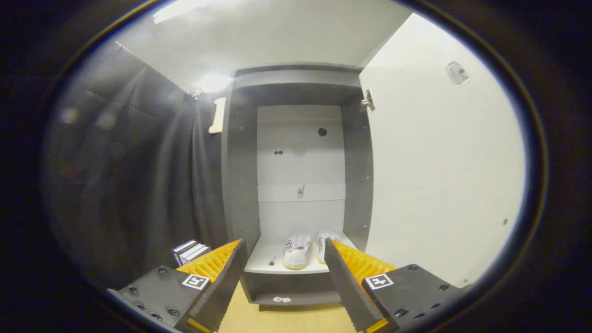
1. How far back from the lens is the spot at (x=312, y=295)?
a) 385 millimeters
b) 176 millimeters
a)
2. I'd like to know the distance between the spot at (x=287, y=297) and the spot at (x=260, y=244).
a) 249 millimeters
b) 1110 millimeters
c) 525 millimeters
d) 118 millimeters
a)
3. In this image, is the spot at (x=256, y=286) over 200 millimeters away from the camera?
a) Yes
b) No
a)
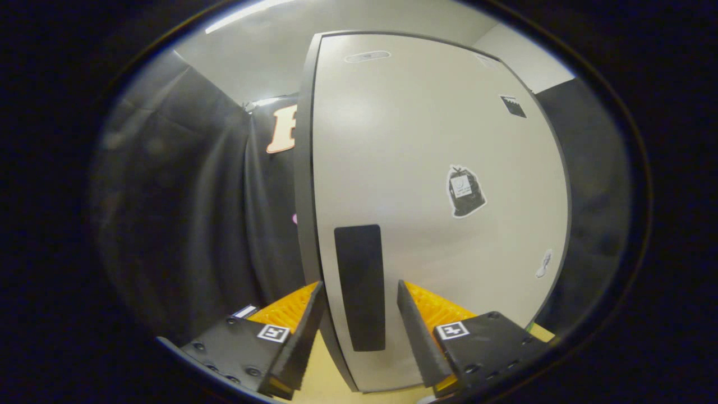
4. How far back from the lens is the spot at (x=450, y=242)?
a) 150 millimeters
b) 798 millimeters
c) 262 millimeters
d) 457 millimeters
a)
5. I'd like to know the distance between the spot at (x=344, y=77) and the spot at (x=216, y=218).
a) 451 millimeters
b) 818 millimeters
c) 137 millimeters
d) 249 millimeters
b)
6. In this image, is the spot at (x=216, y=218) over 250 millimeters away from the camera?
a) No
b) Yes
b)
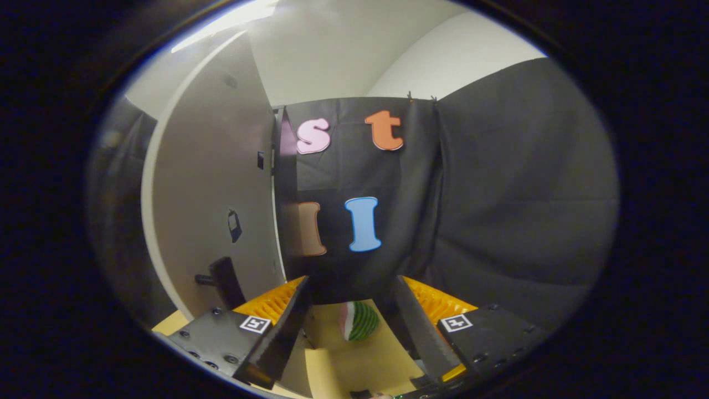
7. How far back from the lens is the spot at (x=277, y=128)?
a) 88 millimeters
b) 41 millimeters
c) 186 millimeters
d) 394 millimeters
d)
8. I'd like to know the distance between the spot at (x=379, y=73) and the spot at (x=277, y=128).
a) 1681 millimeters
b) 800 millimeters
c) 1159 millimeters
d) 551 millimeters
a)
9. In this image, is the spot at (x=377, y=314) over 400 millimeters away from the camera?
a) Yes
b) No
a)
